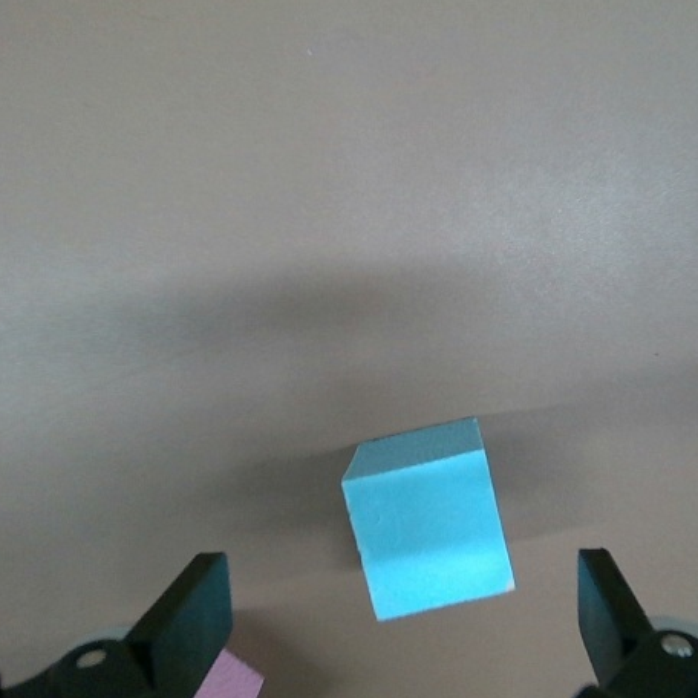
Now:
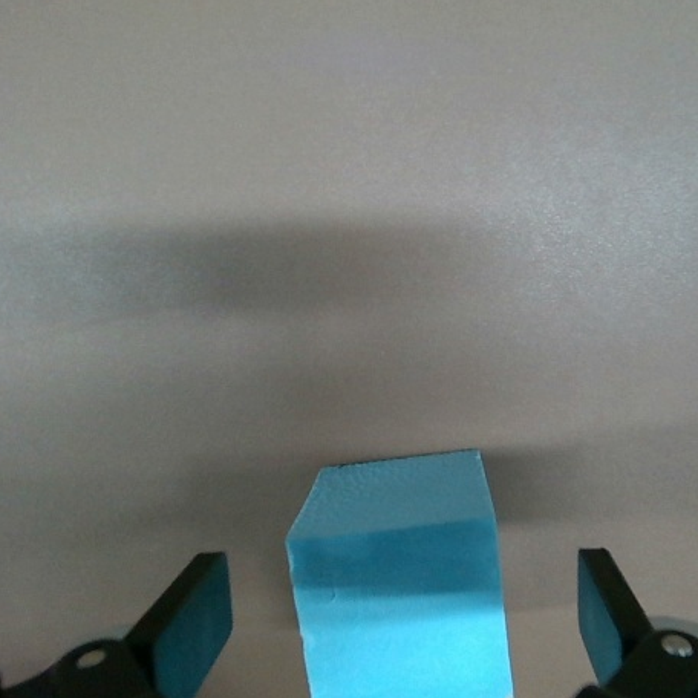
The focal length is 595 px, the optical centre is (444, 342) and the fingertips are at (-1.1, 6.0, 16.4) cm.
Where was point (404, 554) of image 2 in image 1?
[425, 483]
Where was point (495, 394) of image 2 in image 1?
[482, 373]
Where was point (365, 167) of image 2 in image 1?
[367, 218]
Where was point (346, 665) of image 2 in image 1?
[393, 568]
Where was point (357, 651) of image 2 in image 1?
[399, 557]
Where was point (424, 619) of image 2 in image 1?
[444, 530]
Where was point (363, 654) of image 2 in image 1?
[404, 559]
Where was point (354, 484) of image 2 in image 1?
[385, 448]
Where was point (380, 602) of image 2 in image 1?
[411, 519]
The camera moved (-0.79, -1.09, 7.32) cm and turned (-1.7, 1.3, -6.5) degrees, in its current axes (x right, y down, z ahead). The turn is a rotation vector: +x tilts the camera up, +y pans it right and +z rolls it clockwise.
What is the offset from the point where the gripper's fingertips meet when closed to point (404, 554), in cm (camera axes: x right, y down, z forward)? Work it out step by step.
Same point in image 1: (425, 483)
Lens distortion: small
With the camera's turn undone = (425, 483) rotated by (1.7, -1.3, 6.5) degrees = (397, 461)
Shift in y = 461 - 554 = -93 px
Pixels from centre = 461 - 342 = 119 px
Depth = (focal length * move down - pixels from centre * move ahead) / shift = (595 * (-1.09) - 119 * 7.32) / (-93) = (-648.55 - 871.08) / (-93) = -1519.63 / (-93) = 16.3 cm
Right of the camera = (x - centre x) * depth / focal length = (404 - 444) * 16.3 / 595 = -1.1 cm
Down from the camera = (y - centre y) * depth / focal length = (554 - 342) * 16.3 / 595 = 5.8 cm
From the fingertips = (right, down, depth) - fingertips = (-1.1, 5.8, 16.3) - (-1.1, 6.0, 16.4) = (0.0, -0.2, -0.1) cm
Between the fingers? yes
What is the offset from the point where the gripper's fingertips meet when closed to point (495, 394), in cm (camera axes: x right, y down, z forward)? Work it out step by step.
Same point in image 1: (482, 373)
Lens distortion: small
With the camera's turn undone = (482, 373) rotated by (1.7, -1.3, 6.5) degrees = (466, 359)
Shift in y = 359 - 394 = -35 px
Pixels from centre = 359 - 342 = 17 px
Depth = (focal length * move down - pixels from centre * move ahead) / shift = (595 * (-1.09) - 17 * 7.32) / (-35) = (-648.55 - 124.44) / (-35) = -772.99 / (-35) = 22.1 cm
Right of the camera = (x - centre x) * depth / focal length = (495 - 444) * 22.1 / 595 = 1.9 cm
Down from the camera = (y - centre y) * depth / focal length = (394 - 342) * 22.1 / 595 = 1.9 cm
From the fingertips = (right, down, depth) - fingertips = (1.9, 1.9, 22.1) - (-1.1, 6.0, 16.4) = (3.0, -4.1, 5.7) cm
Between the fingers? no
